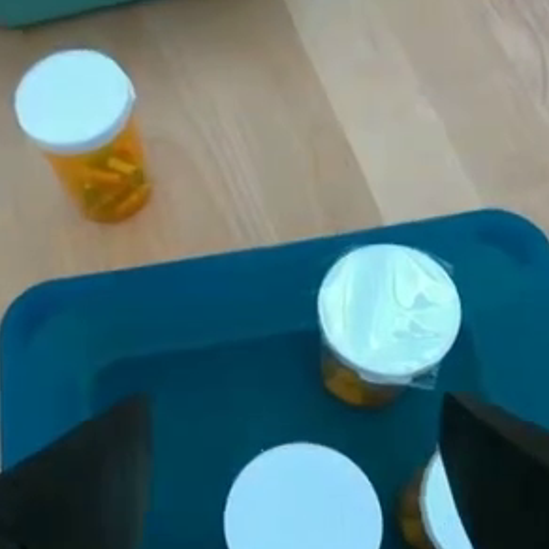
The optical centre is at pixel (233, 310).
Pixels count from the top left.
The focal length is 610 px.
<question>Report x, y, z in centimeters for the bottle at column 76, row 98, relative to the camera, with axes x right, y down, z forward.</question>
<answer>[-6.1, -8.1, 23.0]</answer>
